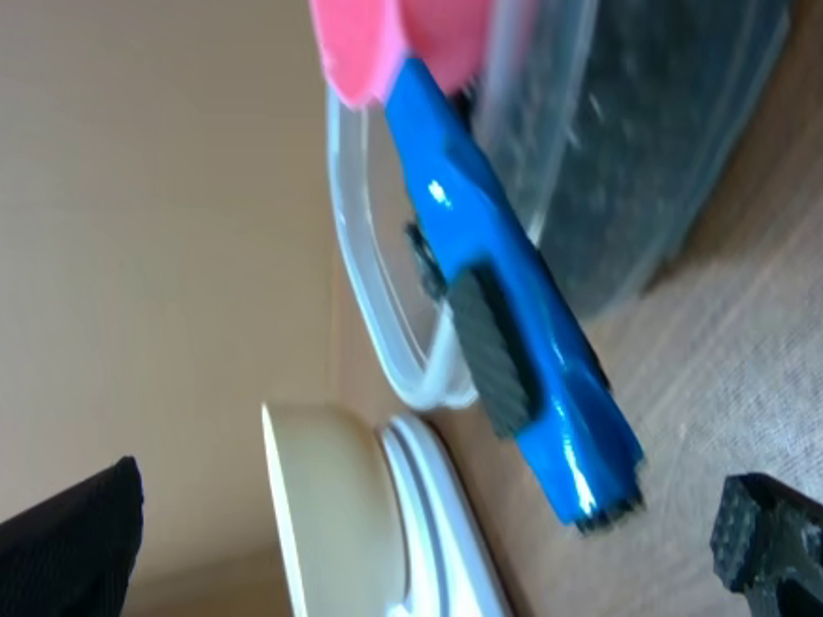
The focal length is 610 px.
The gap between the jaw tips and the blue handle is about 4 centimetres.
